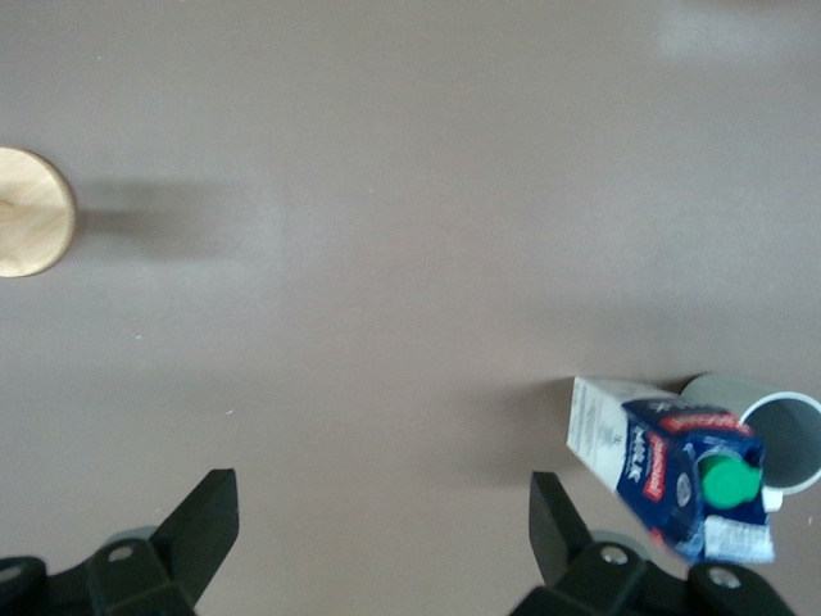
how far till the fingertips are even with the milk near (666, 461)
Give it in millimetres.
161 mm.

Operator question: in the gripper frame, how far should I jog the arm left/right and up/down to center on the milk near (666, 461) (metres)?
0.18 m right, 0.05 m down.

